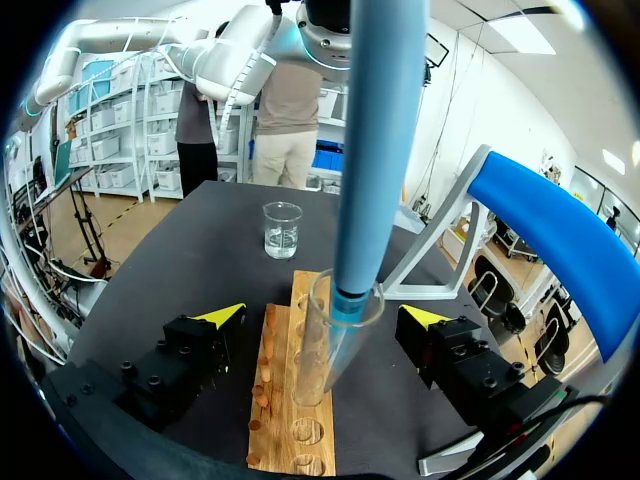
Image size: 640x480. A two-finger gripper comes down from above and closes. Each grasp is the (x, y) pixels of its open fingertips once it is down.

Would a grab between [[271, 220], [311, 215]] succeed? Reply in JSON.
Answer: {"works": false, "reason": "finger_hits_object"}

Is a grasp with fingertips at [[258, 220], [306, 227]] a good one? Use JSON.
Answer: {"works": true}

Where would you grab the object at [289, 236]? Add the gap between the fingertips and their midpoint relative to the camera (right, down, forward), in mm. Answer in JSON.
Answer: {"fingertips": [[256, 224], [306, 227]], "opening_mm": 86, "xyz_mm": [-73, -13, 357]}

